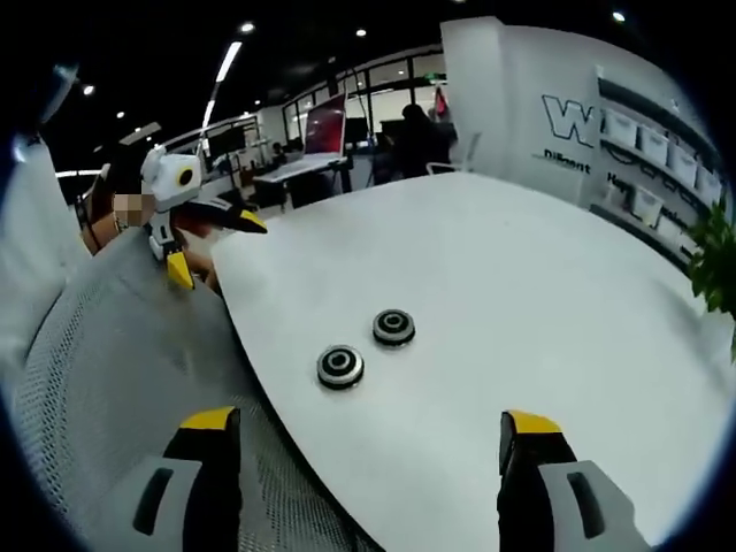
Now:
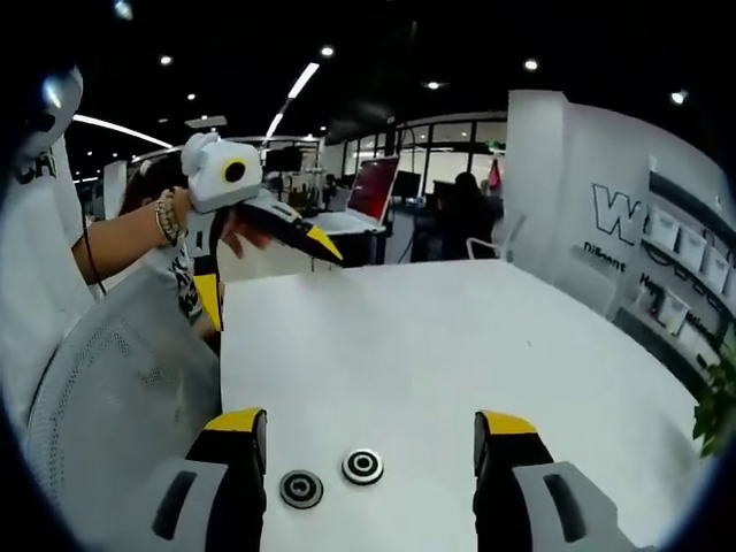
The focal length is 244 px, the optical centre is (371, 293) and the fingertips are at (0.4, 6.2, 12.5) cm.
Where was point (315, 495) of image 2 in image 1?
[355, 369]
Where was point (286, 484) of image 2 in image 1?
[325, 361]
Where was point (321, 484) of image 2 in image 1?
[359, 353]
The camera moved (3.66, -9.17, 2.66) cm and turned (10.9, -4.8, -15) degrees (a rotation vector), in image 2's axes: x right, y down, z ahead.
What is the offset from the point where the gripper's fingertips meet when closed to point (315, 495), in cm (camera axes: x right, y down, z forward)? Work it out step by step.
In image 1: (355, 369)
Lens distortion: too large to triangulate
Depth ≈ 16.7 cm
Right of the camera ≈ -5.3 cm
Down from the camera ≈ 19.1 cm
From the fingertips = (right, down, depth) − fingertips = (-5.3, 19.1, 16.7) − (0.4, 6.2, 12.5) = (-5.7, 12.9, 4.2) cm
Would the fingertips close on that exact spot? no
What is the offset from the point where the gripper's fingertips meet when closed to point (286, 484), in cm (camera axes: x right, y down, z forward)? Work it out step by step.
In image 1: (325, 361)
Lens distortion: too large to triangulate
Depth ≈ 17.3 cm
Right of the camera ≈ -8.2 cm
Down from the camera ≈ 18.6 cm
From the fingertips = (right, down, depth) − fingertips = (-8.2, 18.6, 17.3) − (0.4, 6.2, 12.5) = (-8.6, 12.4, 4.8) cm
Would the fingertips close on that exact spot? no
